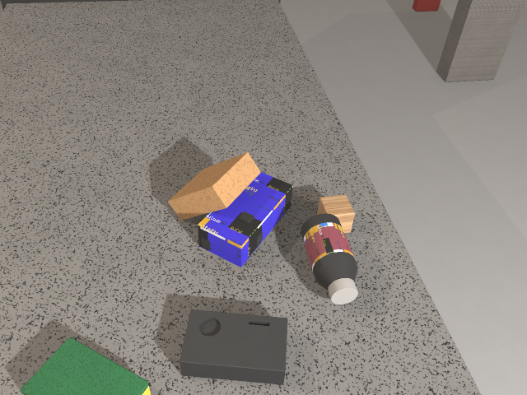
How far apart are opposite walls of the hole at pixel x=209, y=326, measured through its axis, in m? 0.022
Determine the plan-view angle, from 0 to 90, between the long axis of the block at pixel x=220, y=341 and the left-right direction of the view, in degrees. 4
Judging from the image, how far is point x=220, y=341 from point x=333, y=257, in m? 0.152
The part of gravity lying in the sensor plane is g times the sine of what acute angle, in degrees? 47
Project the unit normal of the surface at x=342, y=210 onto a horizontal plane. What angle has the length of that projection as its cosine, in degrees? 88
